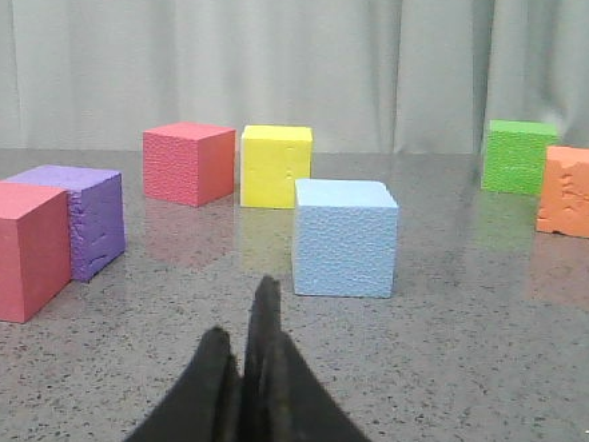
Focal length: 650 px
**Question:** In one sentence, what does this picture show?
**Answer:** Several colourful blocks are spread out on a table in front of a pale curtain, with a dark gripper in the foreground.

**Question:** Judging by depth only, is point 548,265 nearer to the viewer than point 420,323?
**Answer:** No

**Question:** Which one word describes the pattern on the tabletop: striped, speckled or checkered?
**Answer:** Speckled

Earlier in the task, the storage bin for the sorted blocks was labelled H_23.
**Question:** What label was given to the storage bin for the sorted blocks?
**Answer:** The storage bin was labelled H_23.

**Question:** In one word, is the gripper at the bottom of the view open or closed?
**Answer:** Closed

